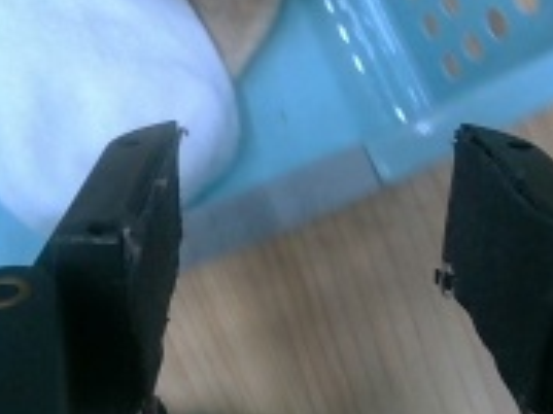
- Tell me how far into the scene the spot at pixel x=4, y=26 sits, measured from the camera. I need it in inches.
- 7.6 inches
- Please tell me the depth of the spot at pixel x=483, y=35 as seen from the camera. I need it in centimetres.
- 19.1 centimetres
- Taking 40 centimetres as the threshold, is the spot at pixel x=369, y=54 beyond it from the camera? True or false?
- False
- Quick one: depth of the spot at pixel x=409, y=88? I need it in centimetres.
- 23.2 centimetres
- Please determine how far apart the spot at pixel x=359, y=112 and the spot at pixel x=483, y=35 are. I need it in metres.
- 0.052 metres
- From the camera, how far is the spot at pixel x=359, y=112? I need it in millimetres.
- 229 millimetres
